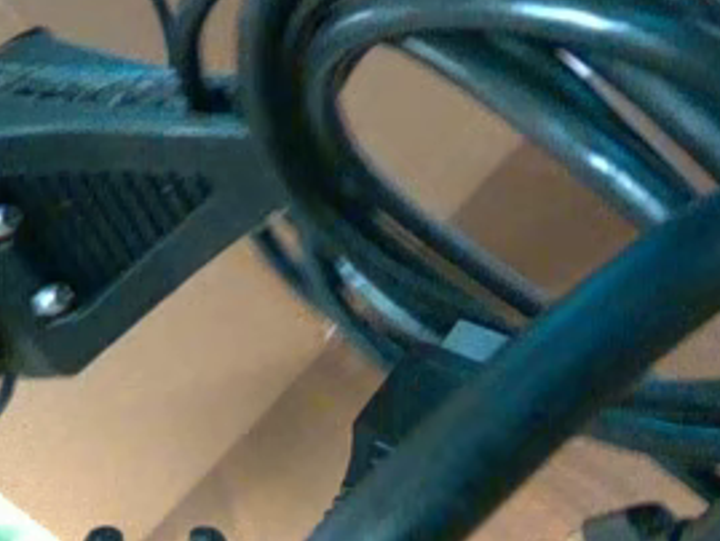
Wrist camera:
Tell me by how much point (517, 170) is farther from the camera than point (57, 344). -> Roughly 848 mm.
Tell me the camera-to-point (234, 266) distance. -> Roughly 986 mm.
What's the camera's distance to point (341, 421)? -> Roughly 899 mm.
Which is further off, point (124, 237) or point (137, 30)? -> Point (137, 30).
